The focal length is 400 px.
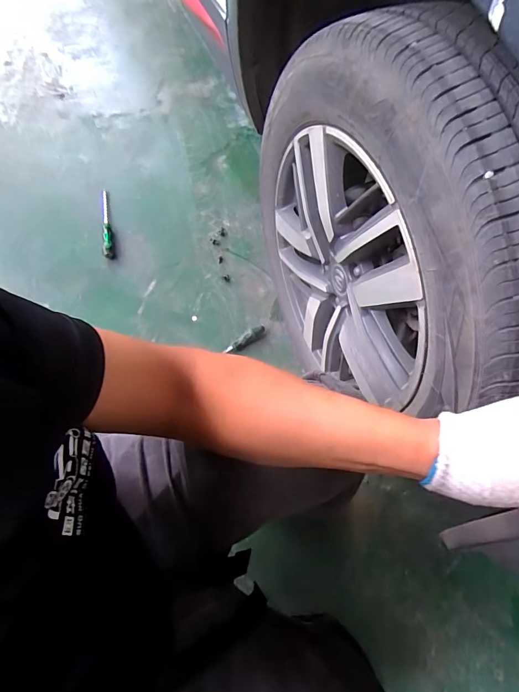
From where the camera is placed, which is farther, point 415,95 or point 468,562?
point 468,562

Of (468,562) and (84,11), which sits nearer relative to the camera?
(468,562)

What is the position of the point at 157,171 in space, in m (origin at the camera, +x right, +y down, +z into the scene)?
(-0.322, -0.549, 1.255)

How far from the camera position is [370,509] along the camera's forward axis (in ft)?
2.936

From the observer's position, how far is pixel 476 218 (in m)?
0.378

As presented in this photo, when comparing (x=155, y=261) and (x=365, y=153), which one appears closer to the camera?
(x=365, y=153)

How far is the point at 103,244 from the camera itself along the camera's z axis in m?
1.092

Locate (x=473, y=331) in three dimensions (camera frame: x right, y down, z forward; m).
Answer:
(0.222, -0.015, 0.414)

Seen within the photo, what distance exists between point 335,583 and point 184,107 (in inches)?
58.70

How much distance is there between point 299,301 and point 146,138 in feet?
2.647

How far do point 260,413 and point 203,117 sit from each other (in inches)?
52.90

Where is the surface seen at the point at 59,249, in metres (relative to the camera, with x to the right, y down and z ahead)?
(-0.557, -0.267, 1.108)

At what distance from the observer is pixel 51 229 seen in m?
1.161

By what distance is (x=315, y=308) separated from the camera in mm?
816

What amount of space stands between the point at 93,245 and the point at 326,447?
0.985 metres

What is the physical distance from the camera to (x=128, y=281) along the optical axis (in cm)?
108.4

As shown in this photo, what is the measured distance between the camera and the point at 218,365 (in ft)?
1.269

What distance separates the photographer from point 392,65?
42.0 cm

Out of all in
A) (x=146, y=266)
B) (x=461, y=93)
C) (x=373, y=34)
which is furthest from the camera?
(x=146, y=266)

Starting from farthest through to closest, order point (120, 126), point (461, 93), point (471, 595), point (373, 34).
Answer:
1. point (120, 126)
2. point (471, 595)
3. point (373, 34)
4. point (461, 93)

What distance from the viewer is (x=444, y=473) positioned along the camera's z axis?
30.8 cm

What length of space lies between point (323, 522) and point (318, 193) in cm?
70.8

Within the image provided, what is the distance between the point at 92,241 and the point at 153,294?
233 millimetres
